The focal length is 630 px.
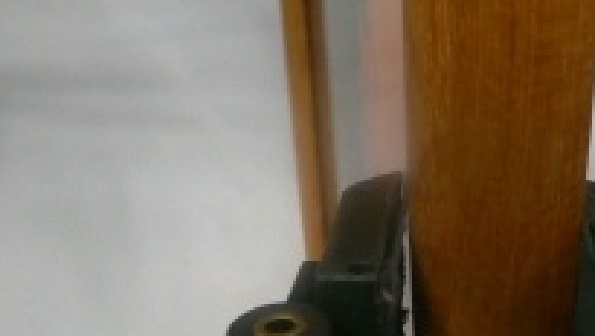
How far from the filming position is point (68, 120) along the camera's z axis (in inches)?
12.31

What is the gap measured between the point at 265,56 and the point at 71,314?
0.504ft

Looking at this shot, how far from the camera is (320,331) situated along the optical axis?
6.9 centimetres

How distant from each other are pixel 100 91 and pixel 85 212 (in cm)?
7.7

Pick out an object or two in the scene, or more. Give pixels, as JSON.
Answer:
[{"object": "glass pane", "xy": [361, 42]}]

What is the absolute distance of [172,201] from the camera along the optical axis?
0.887 ft

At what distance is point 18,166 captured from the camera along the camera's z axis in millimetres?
296

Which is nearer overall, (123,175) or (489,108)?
(489,108)

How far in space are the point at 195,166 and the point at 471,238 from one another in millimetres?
216

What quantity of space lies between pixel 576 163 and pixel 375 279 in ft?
0.091

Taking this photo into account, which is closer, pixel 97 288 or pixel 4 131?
pixel 97 288

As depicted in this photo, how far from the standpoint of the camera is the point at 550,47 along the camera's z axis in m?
0.066

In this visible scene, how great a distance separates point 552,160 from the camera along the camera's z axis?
71 mm

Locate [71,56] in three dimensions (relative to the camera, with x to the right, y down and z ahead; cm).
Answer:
(-11.1, -5.6, 34.7)

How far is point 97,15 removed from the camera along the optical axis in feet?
1.211

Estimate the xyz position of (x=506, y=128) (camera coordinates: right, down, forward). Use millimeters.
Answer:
(24, -5, 70)

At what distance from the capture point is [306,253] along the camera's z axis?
23.0 cm

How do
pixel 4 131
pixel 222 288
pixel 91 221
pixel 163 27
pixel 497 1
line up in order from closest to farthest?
pixel 497 1 → pixel 222 288 → pixel 91 221 → pixel 4 131 → pixel 163 27
